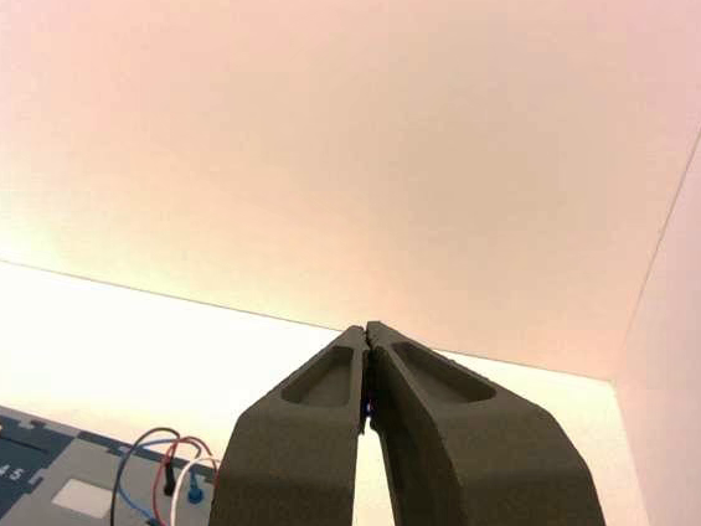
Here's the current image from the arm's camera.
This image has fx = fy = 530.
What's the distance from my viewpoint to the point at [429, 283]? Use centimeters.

Around 72.6 cm.

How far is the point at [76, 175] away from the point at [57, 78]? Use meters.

Around 0.142 m.

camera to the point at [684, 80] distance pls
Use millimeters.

Around 548 mm.

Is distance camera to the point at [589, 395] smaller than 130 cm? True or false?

True.

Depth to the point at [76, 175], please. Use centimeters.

Around 77.7 cm.

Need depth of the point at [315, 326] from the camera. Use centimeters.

Around 79.7 cm.

